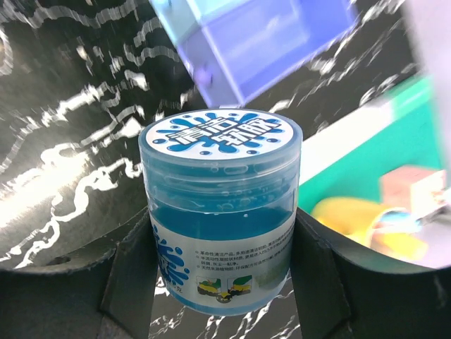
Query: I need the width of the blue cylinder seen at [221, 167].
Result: That'd be about 5.5 cm.
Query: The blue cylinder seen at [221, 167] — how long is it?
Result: I make the blue cylinder seen at [221, 167] about 8.8 cm.
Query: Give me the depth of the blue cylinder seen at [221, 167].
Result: I'd say 8.2 cm.
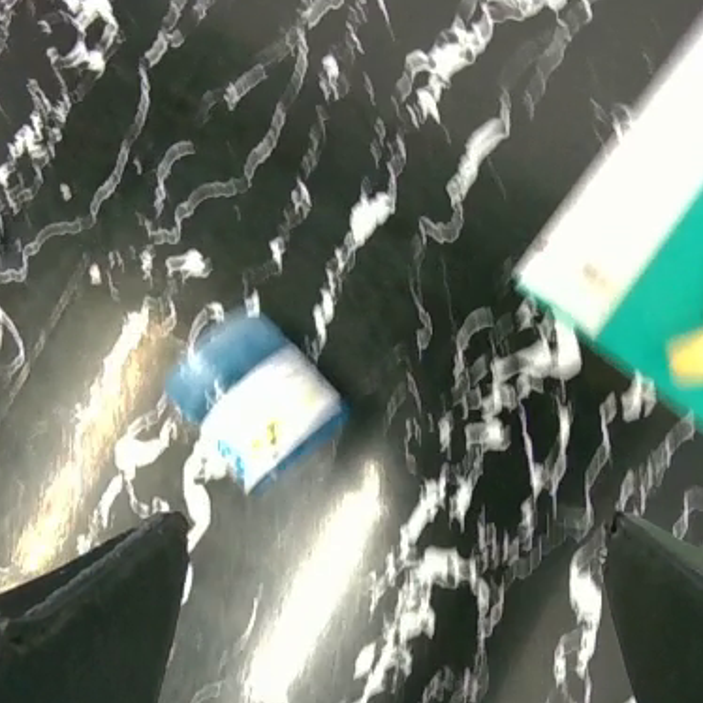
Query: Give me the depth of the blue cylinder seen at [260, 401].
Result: I'd say 34.4 cm.
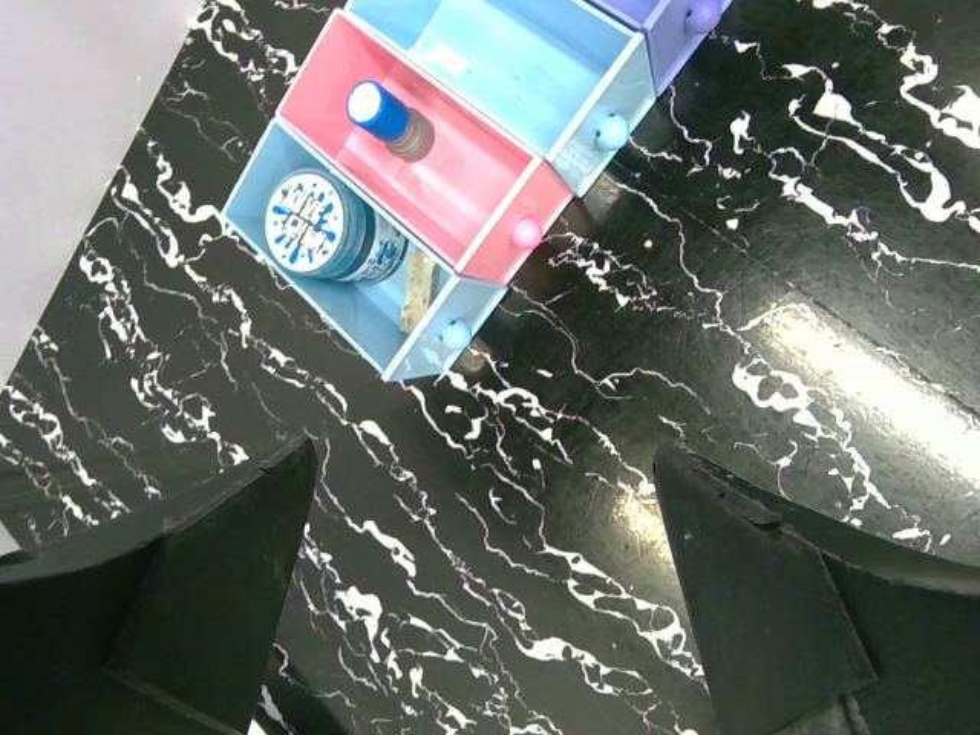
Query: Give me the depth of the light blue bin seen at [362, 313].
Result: I'd say 39.4 cm.
